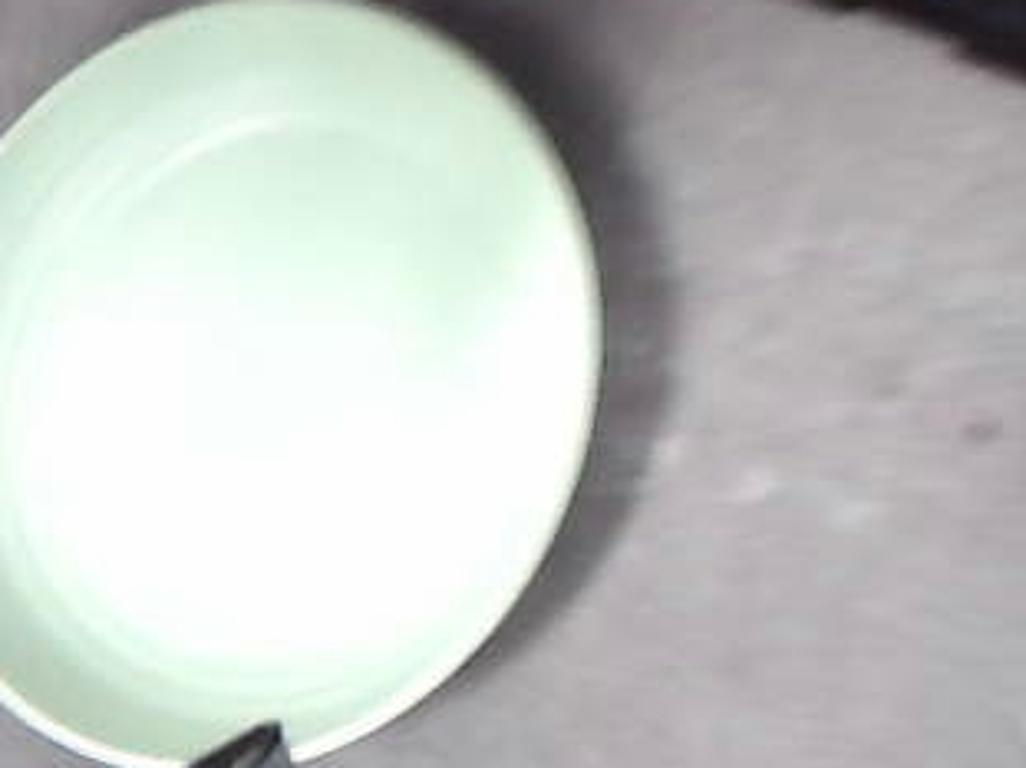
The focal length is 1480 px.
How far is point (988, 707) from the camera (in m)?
0.330
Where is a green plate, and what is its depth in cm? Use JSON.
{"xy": [252, 364], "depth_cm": 39.9}
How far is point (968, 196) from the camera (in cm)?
35.1
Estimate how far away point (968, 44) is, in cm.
35.1
